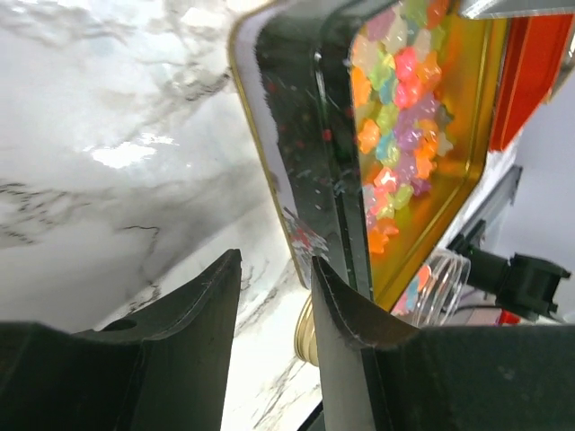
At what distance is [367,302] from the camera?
0.094 m

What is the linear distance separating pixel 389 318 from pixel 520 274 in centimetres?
52.6

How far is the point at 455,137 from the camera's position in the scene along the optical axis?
10.89 inches

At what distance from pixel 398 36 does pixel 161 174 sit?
0.159 metres

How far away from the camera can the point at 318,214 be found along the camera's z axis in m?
0.164

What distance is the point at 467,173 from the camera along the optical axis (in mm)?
284

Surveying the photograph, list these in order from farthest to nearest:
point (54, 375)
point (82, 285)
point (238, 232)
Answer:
point (238, 232) → point (82, 285) → point (54, 375)

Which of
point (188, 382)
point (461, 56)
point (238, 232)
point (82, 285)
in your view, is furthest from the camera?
point (461, 56)

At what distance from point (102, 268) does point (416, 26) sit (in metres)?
0.214

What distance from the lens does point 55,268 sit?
0.114 meters

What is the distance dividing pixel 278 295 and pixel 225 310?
0.342 feet

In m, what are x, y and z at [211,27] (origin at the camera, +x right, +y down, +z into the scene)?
(-0.029, -0.071, 0.128)

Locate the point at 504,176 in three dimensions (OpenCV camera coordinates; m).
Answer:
(0.416, -0.084, 0.676)

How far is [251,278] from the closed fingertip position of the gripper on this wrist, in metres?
0.047

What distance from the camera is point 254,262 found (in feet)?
0.623

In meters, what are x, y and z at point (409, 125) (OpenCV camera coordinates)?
(0.084, -0.066, 0.245)

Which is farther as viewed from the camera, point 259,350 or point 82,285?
point 259,350

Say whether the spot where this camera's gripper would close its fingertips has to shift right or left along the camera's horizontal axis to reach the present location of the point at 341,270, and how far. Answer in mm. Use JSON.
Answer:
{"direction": "right", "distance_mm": 33}

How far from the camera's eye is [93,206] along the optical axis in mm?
117

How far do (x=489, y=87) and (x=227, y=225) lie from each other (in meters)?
0.208

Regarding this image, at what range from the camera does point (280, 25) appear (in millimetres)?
123

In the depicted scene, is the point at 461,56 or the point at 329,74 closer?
the point at 329,74

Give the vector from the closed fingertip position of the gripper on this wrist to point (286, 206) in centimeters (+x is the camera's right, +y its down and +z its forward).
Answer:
(0.4, -2.6, 3.2)

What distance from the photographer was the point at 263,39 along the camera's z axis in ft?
0.413

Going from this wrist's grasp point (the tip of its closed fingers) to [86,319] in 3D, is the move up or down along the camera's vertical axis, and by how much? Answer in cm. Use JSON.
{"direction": "down", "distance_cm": 1.8}

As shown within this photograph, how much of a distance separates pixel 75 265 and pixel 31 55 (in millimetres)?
65

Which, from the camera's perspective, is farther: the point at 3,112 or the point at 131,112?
the point at 131,112
